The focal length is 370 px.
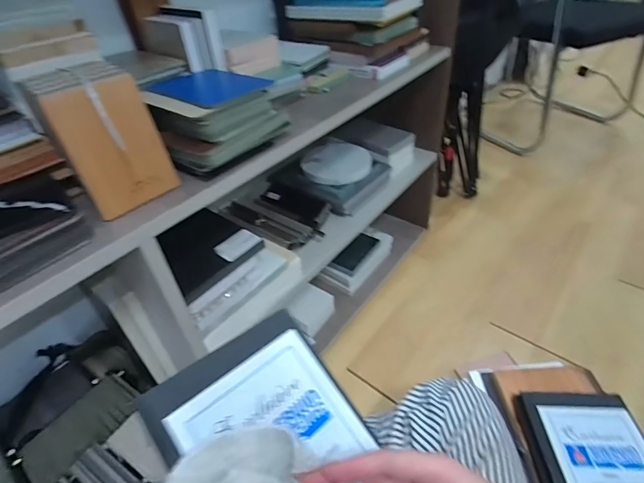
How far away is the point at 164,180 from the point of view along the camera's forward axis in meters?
0.419

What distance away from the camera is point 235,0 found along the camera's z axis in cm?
73.1

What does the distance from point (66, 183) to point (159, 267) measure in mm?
134

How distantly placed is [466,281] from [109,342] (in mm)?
850

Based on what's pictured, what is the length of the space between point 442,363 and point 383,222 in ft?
1.335

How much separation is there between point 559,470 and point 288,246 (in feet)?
1.702

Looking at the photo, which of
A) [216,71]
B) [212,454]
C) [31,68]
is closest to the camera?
[212,454]

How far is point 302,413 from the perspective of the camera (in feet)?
1.089

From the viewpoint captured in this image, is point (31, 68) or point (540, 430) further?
point (540, 430)

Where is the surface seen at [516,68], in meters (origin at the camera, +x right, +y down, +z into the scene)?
(1.064, -0.953, 2.008)

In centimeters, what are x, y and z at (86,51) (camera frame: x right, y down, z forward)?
(-27.9, -22.5, 42.4)

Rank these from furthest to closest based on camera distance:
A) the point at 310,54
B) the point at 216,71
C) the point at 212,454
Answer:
the point at 310,54 > the point at 216,71 > the point at 212,454

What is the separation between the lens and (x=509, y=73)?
81.27 inches

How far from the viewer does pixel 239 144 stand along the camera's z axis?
0.443 metres

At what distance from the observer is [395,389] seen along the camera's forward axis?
0.817 m

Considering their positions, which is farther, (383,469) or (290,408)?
(290,408)

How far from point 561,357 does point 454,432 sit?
419 mm

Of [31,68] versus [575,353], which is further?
[575,353]

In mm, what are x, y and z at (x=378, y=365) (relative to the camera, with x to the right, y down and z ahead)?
(127, 281, 867)

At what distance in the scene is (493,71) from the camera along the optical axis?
2.127 metres

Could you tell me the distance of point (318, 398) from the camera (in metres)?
0.344

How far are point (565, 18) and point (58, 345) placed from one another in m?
1.607

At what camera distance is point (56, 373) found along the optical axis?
2.241 ft
